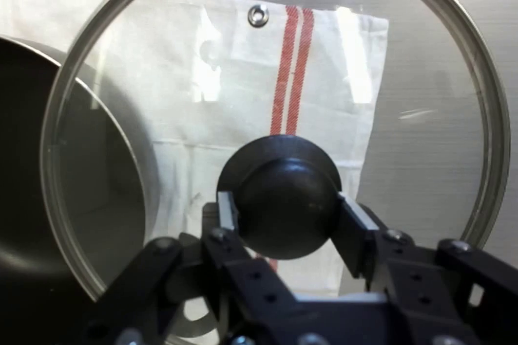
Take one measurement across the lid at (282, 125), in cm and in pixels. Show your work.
Actual size ≈ 24.6 cm
Edges: (41, 157), (503, 96)
Size in pixels = √((503 − 41)² + (157 − 96)²) = 466 px
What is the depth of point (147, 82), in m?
0.33
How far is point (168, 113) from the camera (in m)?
0.34
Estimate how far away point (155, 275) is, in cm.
10.2
